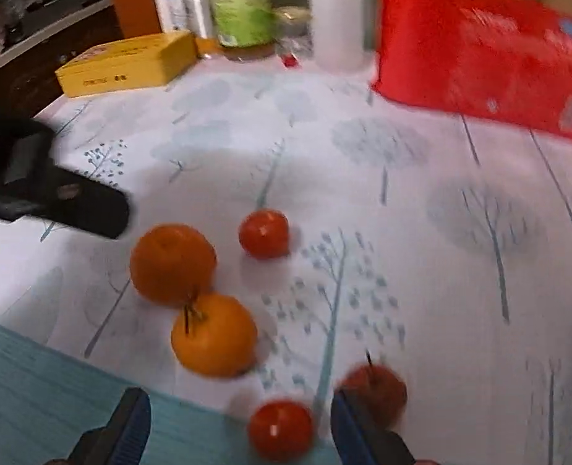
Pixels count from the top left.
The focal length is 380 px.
please estimate depth for the spot at pixel (203, 77)
about 44 centimetres

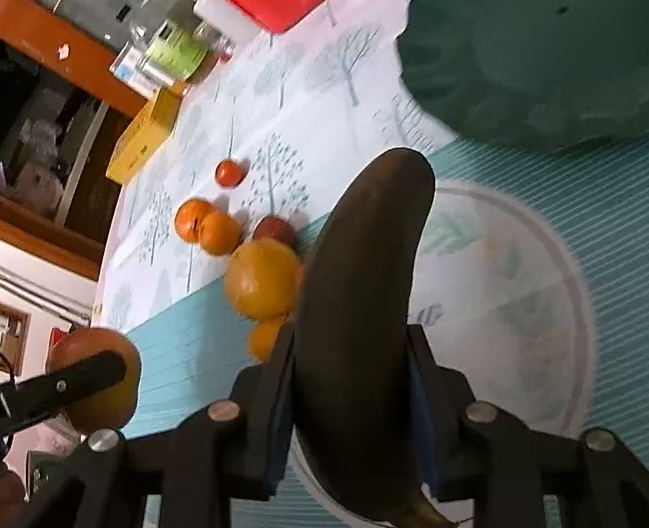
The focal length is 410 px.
please estimate depth for the spot at pixel (68, 257)
about 123 centimetres

